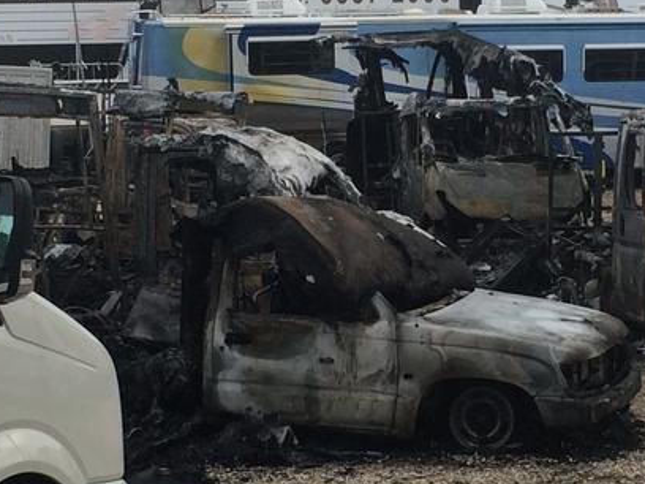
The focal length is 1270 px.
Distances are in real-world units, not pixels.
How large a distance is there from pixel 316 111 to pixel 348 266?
13129mm

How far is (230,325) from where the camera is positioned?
7.94m

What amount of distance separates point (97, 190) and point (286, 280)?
16.9ft

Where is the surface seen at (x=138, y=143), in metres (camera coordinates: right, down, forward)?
(-1.68, -0.90, 11.73)

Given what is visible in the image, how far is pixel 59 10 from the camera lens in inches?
1414

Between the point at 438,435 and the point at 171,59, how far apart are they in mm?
13573

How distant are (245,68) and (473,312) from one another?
43.3 feet

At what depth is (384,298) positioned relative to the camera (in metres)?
7.80

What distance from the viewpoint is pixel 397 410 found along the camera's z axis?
763cm

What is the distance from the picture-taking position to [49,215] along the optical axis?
13018 millimetres

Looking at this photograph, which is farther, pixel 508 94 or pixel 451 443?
pixel 508 94

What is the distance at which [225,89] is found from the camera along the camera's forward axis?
806 inches

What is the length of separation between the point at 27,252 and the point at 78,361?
0.73 metres

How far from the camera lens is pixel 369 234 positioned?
27.1 feet

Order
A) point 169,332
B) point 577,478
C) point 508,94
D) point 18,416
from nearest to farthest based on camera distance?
point 18,416 < point 577,478 < point 169,332 < point 508,94

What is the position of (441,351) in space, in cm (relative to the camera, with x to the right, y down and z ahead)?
(71, 65, 754)

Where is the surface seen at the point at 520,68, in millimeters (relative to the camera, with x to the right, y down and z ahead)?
(2167, -1893, 13825)

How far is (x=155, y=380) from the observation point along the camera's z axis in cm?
821

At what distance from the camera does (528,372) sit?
7.44m

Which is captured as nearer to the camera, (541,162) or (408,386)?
(408,386)

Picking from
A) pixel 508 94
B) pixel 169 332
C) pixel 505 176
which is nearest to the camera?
pixel 169 332

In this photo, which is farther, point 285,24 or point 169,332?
point 285,24

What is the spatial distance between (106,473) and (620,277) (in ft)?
24.4
